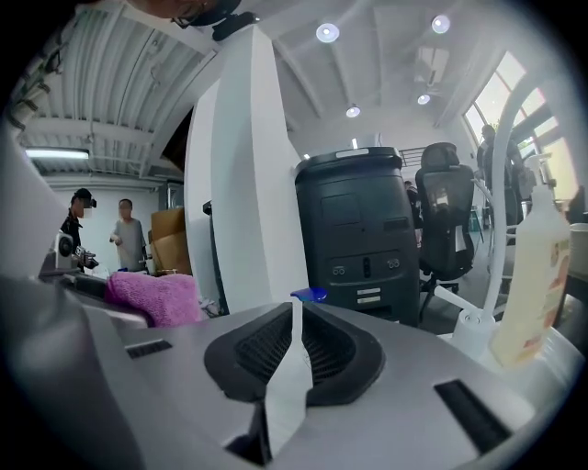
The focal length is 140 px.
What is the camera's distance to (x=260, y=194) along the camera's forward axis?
344 millimetres

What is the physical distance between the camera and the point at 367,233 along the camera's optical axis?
51.7cm

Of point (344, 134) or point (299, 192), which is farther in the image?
point (344, 134)

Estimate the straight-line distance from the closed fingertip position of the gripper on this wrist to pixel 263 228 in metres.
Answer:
0.252

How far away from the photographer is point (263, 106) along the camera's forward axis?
1.254ft

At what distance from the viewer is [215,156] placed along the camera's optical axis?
406 millimetres

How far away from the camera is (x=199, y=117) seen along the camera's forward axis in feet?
3.285

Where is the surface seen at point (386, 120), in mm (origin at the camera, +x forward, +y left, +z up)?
(3828, -3492, 4338)

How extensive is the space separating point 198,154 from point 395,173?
1512 millimetres

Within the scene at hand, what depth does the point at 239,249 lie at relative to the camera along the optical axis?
1.229ft

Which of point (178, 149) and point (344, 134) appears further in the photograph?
point (344, 134)

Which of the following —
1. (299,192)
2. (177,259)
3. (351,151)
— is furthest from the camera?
(177,259)

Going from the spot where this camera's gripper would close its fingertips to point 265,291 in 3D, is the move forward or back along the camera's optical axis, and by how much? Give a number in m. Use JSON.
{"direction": "forward", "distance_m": 0.238}

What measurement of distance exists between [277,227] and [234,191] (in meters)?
0.159

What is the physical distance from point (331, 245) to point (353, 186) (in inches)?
10.13

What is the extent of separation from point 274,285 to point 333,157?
1.623 ft

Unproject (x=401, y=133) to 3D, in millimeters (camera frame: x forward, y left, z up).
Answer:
(3803, -4087, 3847)

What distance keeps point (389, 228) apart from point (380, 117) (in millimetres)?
6251

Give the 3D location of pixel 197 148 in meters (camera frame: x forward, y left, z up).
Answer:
(1.017, 0.911, 0.805)

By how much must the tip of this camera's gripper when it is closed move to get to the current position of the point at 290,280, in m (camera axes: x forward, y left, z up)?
(0.323, 0.005, -0.094)

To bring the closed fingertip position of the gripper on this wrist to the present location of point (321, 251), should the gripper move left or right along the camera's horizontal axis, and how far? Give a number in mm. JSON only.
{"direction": "right", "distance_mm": 118}

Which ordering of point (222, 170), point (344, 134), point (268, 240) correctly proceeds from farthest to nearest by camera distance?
point (344, 134) → point (222, 170) → point (268, 240)

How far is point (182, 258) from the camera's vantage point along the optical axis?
41.70 inches

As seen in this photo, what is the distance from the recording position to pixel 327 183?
1.804ft

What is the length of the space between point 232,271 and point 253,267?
0.092 metres

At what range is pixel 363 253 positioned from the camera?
20.56 inches

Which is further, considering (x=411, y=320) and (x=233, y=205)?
(x=411, y=320)
